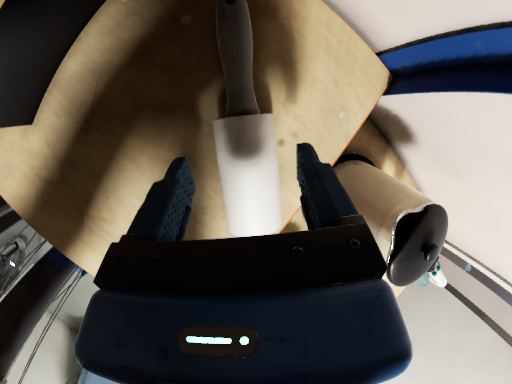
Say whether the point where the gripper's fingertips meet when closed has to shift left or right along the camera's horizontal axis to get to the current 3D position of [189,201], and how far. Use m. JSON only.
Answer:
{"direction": "left", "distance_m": 0.035}

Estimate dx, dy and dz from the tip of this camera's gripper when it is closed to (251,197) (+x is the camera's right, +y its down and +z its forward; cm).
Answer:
(0.6, 2.2, 2.1)

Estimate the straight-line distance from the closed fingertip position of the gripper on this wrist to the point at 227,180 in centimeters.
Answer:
2.8

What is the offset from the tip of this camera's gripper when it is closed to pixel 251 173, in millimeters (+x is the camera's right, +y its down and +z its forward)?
(6, 4, 15)

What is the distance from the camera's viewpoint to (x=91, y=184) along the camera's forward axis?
0.191m

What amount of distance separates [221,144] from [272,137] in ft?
0.133

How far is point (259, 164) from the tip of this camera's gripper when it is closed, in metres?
0.019

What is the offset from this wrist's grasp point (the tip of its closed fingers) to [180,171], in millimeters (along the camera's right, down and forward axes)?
(-38, 5, -20)

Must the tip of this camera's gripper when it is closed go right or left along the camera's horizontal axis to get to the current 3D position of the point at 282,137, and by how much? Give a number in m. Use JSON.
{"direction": "right", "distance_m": 0.036}

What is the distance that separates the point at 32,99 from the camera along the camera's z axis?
0.132 meters

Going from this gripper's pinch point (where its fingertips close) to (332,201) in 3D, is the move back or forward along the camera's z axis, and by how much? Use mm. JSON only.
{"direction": "back", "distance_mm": 61}

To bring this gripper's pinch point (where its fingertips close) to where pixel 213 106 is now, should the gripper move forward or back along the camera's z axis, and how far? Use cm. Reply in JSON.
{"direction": "forward", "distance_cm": 4.2}

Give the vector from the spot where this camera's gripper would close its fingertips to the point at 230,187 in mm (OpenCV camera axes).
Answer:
(-11, 14, 23)

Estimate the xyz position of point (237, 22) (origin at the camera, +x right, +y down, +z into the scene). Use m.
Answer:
(-0.015, -0.138, 0.142)

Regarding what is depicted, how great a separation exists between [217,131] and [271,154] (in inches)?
1.83

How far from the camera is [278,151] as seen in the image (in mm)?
219

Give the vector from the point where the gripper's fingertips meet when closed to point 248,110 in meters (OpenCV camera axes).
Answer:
(0.003, -0.046, 0.012)

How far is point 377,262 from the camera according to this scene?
0.054 m

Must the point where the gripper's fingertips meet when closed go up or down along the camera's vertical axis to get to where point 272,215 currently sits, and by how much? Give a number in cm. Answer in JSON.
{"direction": "down", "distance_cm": 3.8}

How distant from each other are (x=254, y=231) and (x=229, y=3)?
207mm
